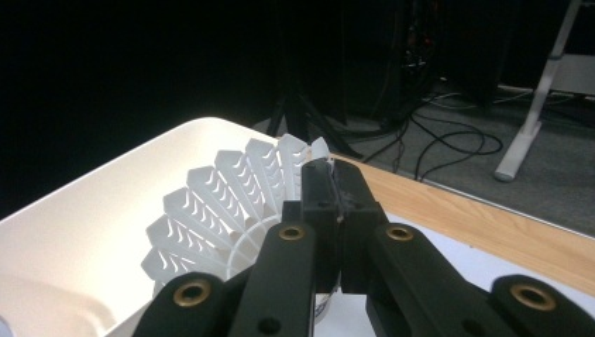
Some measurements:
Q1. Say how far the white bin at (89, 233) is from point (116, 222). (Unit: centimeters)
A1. 2.6 centimetres.

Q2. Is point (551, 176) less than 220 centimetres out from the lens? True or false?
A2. True.

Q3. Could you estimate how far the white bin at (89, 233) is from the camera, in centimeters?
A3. 31.6 centimetres.

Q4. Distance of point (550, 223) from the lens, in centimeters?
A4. 106.8 centimetres.

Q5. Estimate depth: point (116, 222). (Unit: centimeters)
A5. 33.4 centimetres.

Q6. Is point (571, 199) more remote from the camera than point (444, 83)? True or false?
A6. False.

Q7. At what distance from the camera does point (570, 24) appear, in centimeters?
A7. 112.4 centimetres.

